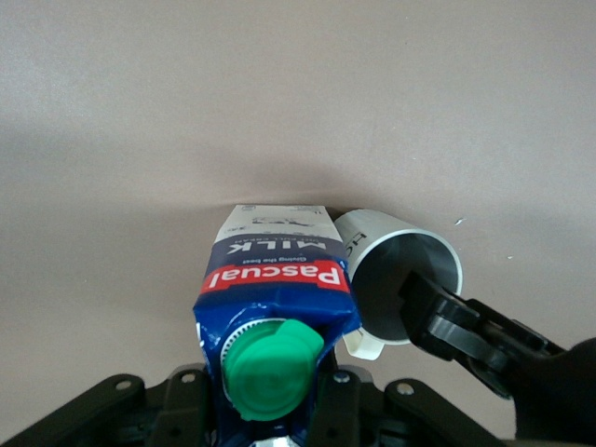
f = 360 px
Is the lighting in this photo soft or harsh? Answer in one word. Soft
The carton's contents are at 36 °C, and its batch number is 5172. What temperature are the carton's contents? 36 °C
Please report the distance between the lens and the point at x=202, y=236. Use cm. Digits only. 29.4
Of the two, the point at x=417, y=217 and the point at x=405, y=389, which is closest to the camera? point at x=405, y=389
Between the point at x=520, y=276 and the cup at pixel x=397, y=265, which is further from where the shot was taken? point at x=520, y=276
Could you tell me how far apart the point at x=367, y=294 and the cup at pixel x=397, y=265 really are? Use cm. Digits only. 3.3
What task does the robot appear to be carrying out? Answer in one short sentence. It seems to be handling a drink carton next to a mug, perhaps to pour from it.
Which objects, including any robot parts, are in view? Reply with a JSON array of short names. ["carton", "mug", "robot gripper"]
